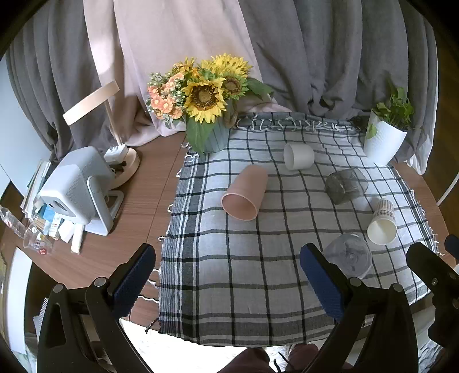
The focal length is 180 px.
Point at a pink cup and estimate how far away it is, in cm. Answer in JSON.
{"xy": [247, 188], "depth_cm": 31.3}
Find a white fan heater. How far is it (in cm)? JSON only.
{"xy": [75, 190], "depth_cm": 25.3}
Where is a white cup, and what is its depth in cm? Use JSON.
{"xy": [298, 155], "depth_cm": 37.8}
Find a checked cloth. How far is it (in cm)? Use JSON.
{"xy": [235, 285], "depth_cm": 26.9}
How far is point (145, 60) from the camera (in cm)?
34.6
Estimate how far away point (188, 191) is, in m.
0.409
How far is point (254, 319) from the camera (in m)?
0.227
